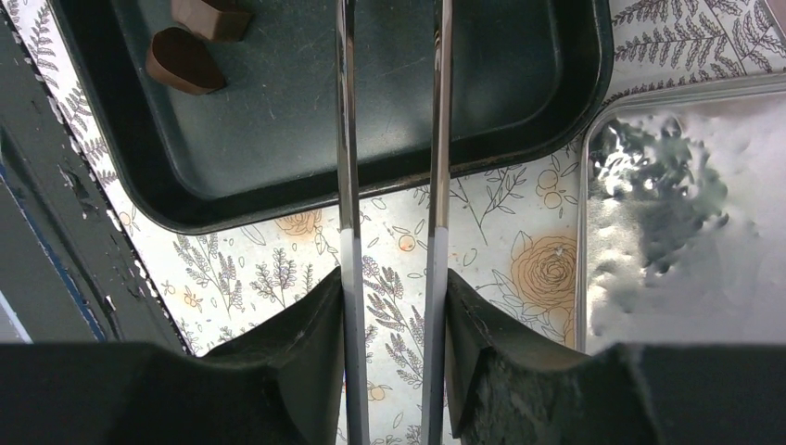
Q1. Suppose the image is mirrored across its horizontal midline. Is the black tray at pixel (224, 153) then left or right of centre?
A) right
B) left
A1. B

Q2. From the middle of the image, which direction, right or left, should a sideways sweep go so that it meets the black tray at pixel (224, 153) on its way to the border?
A) right
B) left
A2. B

